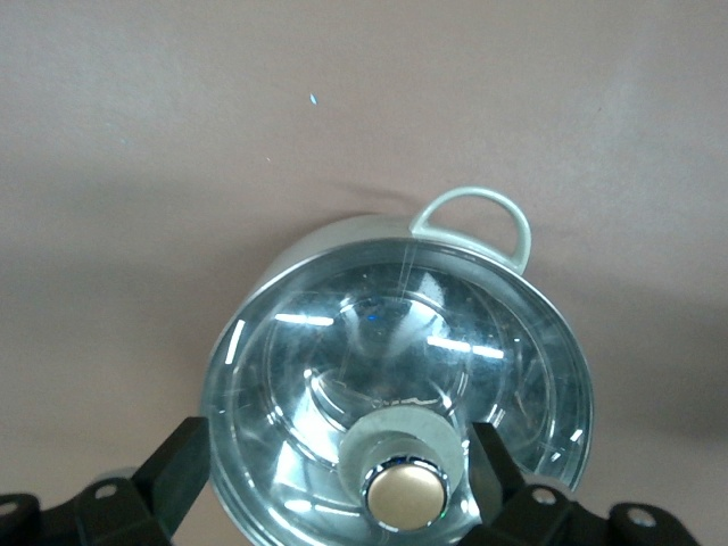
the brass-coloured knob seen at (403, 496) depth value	209 mm
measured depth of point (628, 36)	346 mm
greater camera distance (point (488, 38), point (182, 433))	point (488, 38)
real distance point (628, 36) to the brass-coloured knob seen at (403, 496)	377 mm
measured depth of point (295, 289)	264 mm
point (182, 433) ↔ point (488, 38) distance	351 mm
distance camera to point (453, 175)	367 mm
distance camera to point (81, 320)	388 mm
